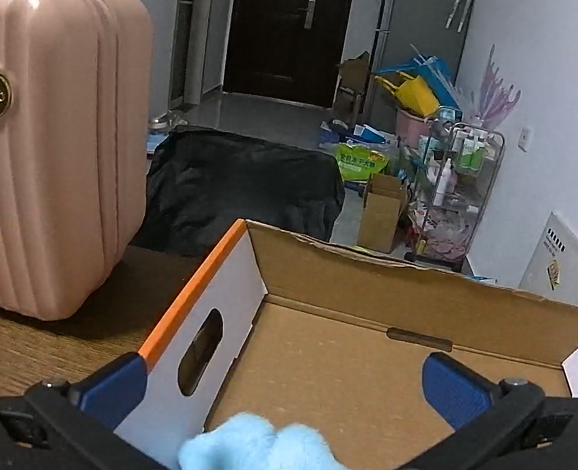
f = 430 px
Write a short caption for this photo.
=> An open box sits beside a pink suitcase in a room with a cluttered rack by the wall.
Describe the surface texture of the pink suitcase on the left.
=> Smooth with vertical ridges
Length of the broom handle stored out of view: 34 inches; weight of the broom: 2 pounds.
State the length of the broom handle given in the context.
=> The broom handle is 34 inches long.
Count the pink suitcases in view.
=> There is one pink suitcase.
How much distance separates the camera from the cardboard box at (404, 304), in cm? Roughly is fine. Leave out the unit.
=> 33
